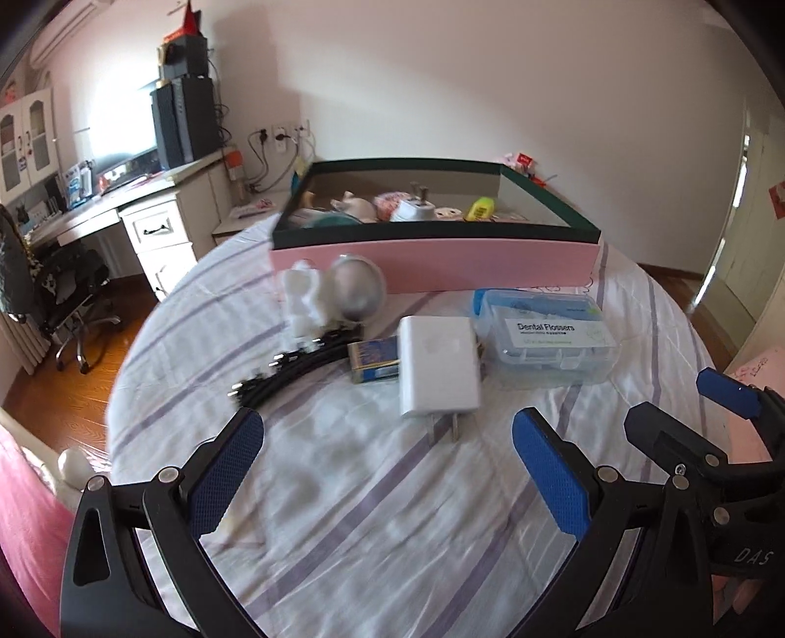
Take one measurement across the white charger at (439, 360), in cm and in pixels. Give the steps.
Physical span: about 4.9 cm
Endpoints: (439, 316), (439, 414)
Apparent span = 414 - 316 = 98 px
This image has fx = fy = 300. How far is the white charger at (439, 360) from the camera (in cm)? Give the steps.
Depth = focal length * physical span / apparent span = 300 * 4.9 / 98 = 15.0 cm
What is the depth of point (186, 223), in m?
0.84
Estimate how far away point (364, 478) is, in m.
0.12
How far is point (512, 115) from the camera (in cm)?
107.7
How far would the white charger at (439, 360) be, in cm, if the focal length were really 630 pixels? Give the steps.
Depth = focal length * physical span / apparent span = 630 * 4.9 / 98 = 31.5 cm
